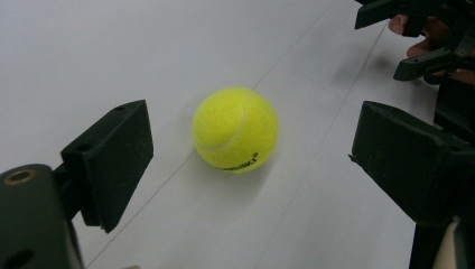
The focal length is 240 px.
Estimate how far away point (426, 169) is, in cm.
6.9
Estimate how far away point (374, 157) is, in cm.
8.9
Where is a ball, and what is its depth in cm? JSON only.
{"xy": [235, 129], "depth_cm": 16.2}
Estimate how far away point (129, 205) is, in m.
0.177
